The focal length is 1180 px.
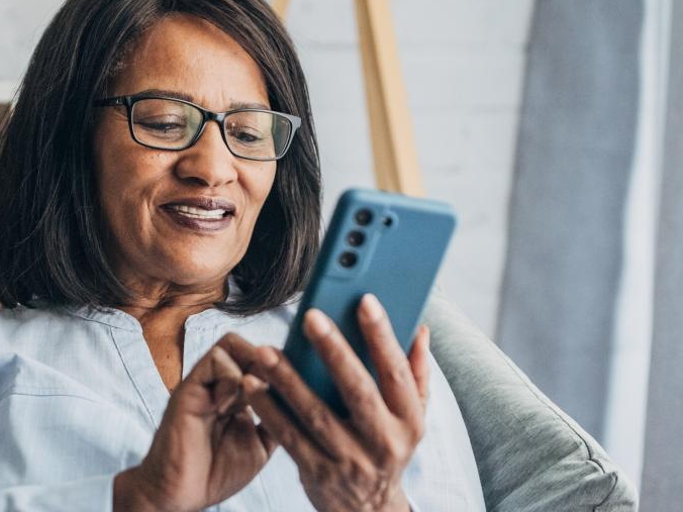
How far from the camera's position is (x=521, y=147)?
6.34 ft

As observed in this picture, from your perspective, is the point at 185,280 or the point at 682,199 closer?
the point at 185,280

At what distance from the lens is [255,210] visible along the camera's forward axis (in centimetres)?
97

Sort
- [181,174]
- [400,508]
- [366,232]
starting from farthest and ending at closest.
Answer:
1. [181,174]
2. [400,508]
3. [366,232]

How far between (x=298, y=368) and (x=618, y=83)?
4.10 feet

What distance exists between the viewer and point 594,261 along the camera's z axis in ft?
5.90

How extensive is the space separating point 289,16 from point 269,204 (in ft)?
2.93

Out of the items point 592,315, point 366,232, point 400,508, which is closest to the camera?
point 366,232

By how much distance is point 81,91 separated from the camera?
97cm

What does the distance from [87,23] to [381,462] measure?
471 mm

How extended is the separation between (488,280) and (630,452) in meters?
0.36

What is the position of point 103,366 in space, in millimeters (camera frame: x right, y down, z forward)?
(-193, 89, 942)

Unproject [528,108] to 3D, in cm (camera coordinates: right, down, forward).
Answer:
(29, -23, 193)

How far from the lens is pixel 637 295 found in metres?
1.79

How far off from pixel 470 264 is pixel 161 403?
1.12m

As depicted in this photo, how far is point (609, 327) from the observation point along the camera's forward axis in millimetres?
1805

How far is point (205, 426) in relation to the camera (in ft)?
2.28

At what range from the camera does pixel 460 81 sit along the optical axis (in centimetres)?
196

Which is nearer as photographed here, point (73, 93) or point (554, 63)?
point (73, 93)

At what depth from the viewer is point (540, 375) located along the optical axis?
6.11 ft

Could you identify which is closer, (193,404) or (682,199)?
(193,404)

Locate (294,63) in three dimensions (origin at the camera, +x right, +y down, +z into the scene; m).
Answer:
(-0.04, -0.17, 1.02)

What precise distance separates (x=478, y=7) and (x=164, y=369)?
45.7 inches
